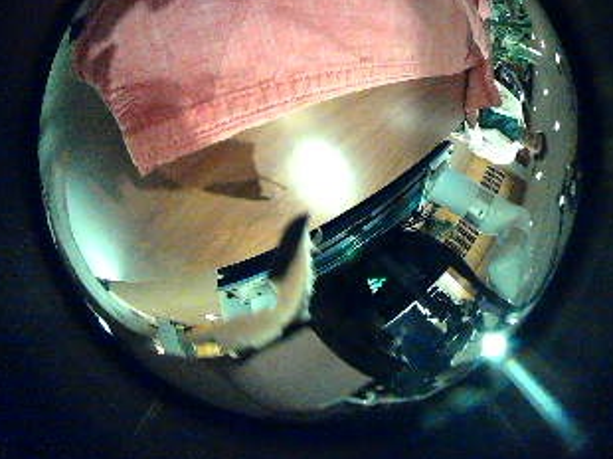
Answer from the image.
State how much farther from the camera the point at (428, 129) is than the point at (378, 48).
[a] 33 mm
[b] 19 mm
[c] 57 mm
c
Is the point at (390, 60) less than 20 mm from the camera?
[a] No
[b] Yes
a
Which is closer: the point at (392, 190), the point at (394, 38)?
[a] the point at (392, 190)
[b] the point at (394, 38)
b
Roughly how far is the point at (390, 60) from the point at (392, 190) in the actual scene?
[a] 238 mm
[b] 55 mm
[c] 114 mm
a
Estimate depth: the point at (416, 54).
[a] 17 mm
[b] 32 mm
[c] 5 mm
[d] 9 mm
b
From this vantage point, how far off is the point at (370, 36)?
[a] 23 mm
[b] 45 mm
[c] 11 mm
a
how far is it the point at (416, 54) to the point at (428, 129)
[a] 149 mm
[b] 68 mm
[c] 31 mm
b
